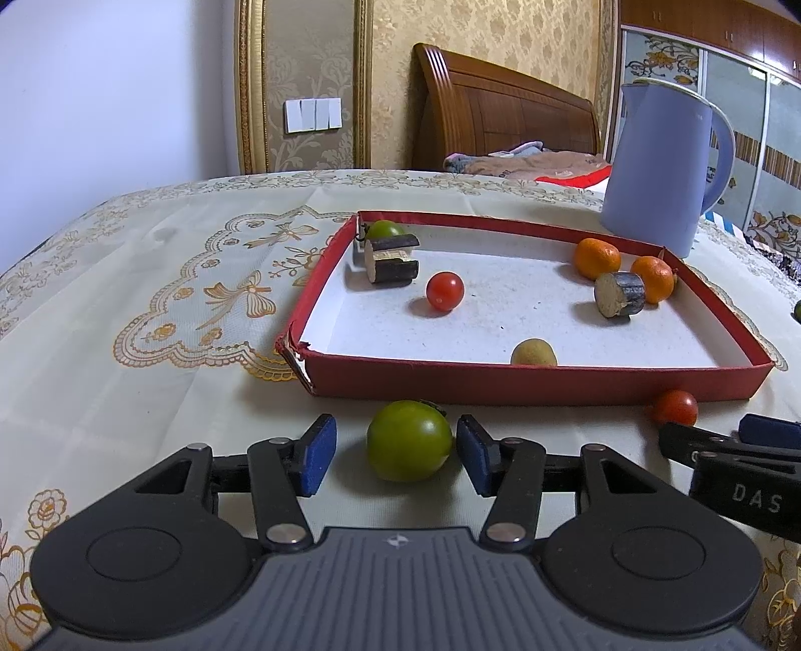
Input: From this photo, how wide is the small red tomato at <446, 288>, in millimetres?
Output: Just about 27 millimetres.
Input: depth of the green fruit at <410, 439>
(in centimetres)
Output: It's 14 centimetres away.
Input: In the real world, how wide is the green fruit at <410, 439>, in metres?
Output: That'd be about 0.03 metres.
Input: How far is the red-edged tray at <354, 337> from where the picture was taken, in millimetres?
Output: The depth is 229 millimetres.
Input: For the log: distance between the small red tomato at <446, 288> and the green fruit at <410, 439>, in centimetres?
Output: My estimate is 13 centimetres.
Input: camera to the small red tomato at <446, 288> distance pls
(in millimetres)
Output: Maybe 244 millimetres.
